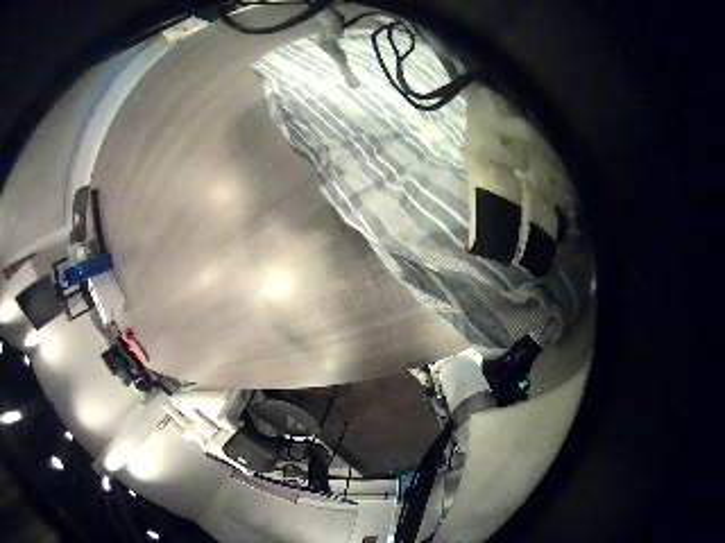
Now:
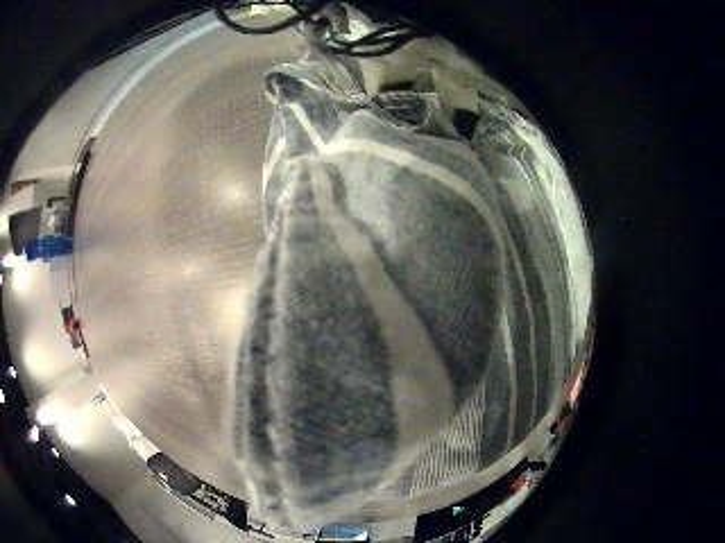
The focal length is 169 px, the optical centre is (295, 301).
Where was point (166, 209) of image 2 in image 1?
[239, 150]
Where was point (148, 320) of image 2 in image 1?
[236, 204]
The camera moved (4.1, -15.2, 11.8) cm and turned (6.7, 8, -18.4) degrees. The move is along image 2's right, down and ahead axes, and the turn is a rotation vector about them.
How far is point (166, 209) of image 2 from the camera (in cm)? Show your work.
Same point in image 1: (239, 150)
Lens distortion: too large to triangulate
Depth by eye ≈ 7.7 cm
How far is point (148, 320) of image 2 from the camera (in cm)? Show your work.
Same point in image 1: (236, 204)
Lens distortion: too large to triangulate
Depth by eye ≈ 10.2 cm
